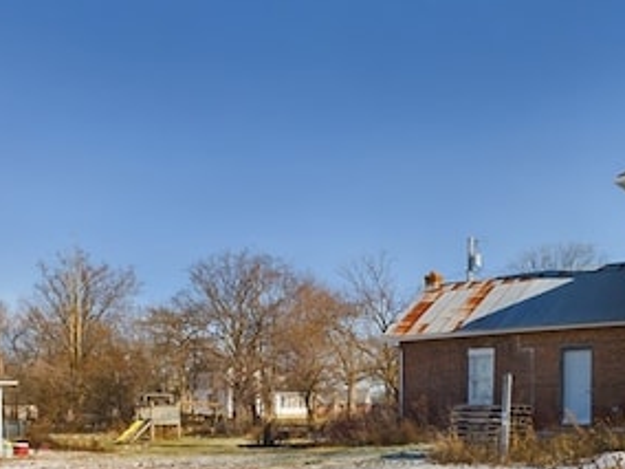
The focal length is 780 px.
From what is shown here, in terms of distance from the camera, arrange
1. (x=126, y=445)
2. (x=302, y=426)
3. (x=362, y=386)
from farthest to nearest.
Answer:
(x=362, y=386), (x=302, y=426), (x=126, y=445)

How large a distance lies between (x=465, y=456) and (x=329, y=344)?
27555 millimetres

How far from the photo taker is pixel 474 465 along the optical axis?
13852 mm

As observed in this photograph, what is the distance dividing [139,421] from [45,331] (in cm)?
1349

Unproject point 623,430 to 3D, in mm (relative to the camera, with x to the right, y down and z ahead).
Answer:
(6323, 3994, 15233)

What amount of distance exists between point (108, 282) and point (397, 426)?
85.8ft

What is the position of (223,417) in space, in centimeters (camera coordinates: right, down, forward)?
(-460, 947, 3915)

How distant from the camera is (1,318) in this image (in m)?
52.3

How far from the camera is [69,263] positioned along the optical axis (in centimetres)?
4305

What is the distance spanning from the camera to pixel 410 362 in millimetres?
23940

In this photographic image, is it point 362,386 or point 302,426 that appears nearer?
point 302,426

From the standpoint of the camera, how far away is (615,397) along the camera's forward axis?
19.1 m

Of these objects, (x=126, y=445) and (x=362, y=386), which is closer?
(x=126, y=445)

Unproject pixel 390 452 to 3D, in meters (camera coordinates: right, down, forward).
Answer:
(1.89, 5.32, 18.28)

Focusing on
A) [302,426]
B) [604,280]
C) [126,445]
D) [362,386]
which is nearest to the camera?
[604,280]

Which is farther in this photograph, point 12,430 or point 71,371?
point 71,371

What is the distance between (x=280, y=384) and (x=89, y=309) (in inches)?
454

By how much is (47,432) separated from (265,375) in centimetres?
1252

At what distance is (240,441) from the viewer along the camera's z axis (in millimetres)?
29830

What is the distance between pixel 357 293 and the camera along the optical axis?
47.4 meters

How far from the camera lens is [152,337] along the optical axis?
140 feet

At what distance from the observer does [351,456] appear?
58.7ft

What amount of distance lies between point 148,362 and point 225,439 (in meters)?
9.36
